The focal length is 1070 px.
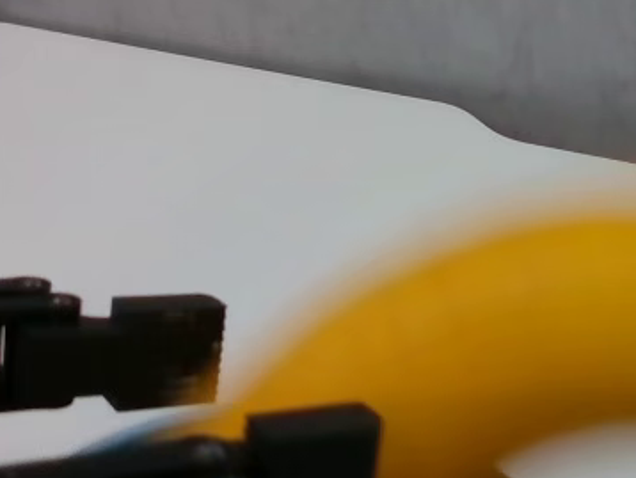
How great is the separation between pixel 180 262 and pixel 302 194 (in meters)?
0.078

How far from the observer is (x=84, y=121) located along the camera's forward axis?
681 millimetres

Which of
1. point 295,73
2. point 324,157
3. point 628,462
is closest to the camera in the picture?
point 628,462

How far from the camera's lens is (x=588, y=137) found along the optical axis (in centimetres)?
59.1

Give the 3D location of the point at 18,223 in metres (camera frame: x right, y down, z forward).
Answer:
(-0.159, -0.009, 0.588)

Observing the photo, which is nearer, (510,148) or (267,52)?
(510,148)

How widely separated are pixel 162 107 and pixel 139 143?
44 millimetres

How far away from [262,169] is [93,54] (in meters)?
0.230

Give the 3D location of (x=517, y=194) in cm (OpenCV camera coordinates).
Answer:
(10.2, -2.3, 54.2)

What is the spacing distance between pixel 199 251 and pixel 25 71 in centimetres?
28.6

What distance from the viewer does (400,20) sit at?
618 mm

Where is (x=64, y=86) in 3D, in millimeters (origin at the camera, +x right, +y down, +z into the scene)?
(-167, -101, 728)

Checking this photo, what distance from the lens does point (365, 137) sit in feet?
2.005

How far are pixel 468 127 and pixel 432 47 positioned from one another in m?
0.052

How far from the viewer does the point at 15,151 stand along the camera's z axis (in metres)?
0.658

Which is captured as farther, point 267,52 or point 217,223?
point 267,52

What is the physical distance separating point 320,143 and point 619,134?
0.167 metres

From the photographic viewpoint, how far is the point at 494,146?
0.582m

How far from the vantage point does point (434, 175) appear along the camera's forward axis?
56.8 cm

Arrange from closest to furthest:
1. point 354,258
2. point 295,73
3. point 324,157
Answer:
point 354,258
point 324,157
point 295,73

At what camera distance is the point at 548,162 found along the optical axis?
561mm

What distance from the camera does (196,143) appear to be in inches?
25.08
